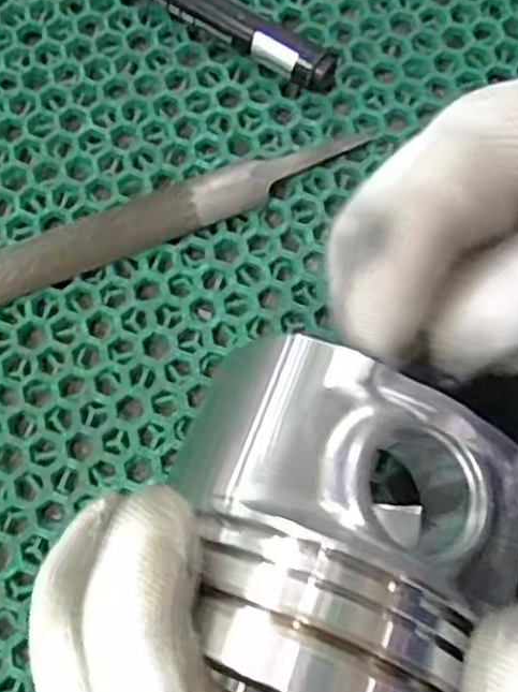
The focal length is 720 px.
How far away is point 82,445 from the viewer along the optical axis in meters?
0.238

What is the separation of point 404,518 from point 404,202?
0.068 metres

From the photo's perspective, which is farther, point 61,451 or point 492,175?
point 61,451

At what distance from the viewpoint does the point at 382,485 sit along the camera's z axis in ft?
0.519

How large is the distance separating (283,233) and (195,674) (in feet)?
0.558

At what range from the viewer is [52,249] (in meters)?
0.250

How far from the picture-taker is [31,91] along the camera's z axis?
10.90 inches

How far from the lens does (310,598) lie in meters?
0.133

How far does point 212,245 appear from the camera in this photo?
10.22 inches

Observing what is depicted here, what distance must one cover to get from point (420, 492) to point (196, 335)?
115mm

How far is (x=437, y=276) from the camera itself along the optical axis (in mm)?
159

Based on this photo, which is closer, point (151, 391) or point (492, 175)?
point (492, 175)

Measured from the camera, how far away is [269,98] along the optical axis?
0.916 ft

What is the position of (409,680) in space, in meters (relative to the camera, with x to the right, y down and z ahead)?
(0.027, 0.062, 0.131)

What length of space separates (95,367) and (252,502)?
11.6cm

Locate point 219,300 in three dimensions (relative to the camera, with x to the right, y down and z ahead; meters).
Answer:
(-0.014, -0.015, 0.254)

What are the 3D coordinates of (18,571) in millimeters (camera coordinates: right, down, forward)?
(-77, 72, 224)

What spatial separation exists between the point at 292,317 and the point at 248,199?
1.81 inches

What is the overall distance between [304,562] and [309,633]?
13mm

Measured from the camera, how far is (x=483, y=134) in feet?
0.539
